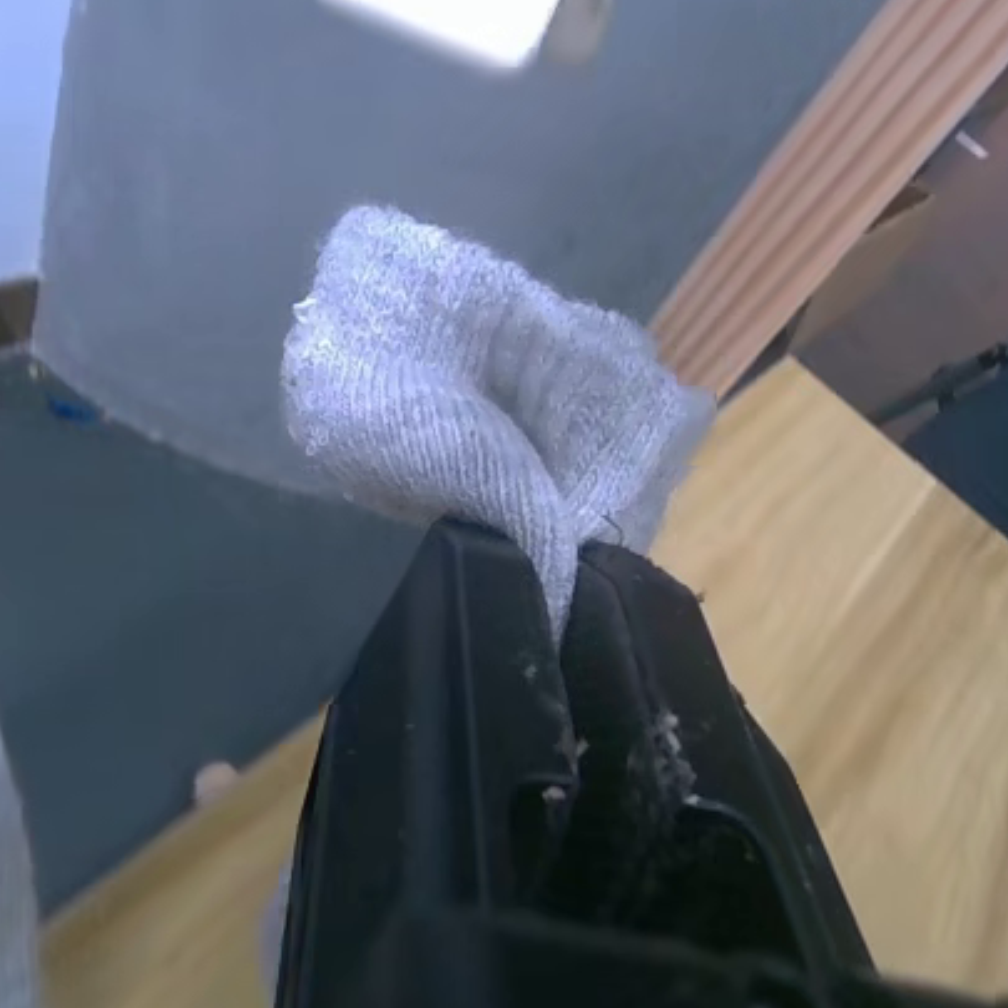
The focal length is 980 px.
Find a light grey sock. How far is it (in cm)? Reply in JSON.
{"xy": [456, 392], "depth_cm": 9.4}
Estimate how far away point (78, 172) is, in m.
0.894
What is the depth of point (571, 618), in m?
0.084
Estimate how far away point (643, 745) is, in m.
0.067
